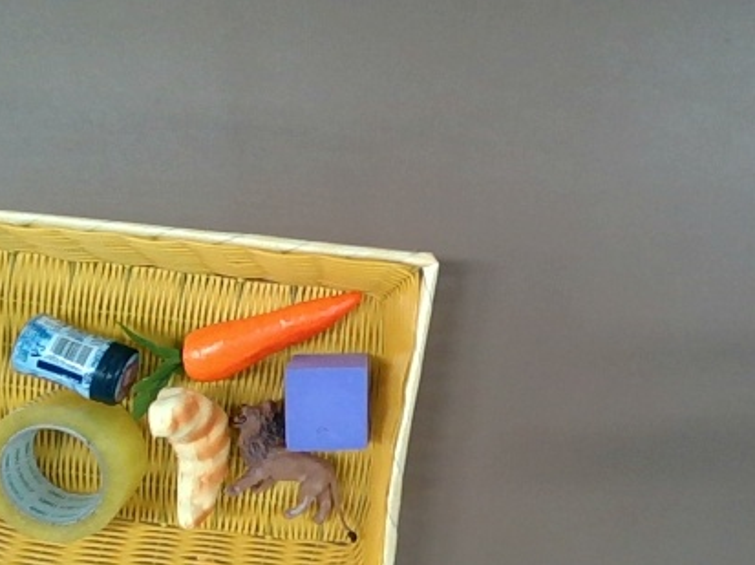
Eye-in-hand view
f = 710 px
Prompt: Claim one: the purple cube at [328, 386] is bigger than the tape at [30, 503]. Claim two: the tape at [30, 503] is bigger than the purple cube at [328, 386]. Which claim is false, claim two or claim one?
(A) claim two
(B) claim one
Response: B

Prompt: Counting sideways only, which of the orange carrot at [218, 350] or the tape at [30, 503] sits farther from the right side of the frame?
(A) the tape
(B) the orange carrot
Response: A

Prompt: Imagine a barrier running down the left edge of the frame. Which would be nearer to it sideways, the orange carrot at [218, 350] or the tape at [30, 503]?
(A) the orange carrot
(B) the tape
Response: B

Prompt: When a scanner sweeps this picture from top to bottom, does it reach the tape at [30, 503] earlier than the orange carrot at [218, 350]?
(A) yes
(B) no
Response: B

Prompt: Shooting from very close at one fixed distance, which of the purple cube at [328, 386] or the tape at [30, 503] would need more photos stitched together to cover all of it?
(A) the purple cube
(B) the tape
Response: B

